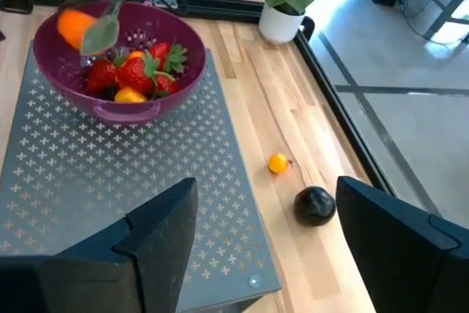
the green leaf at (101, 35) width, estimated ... 2.4 centimetres
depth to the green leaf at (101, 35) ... 28.7 centimetres
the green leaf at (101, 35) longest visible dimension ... 3.6 centimetres
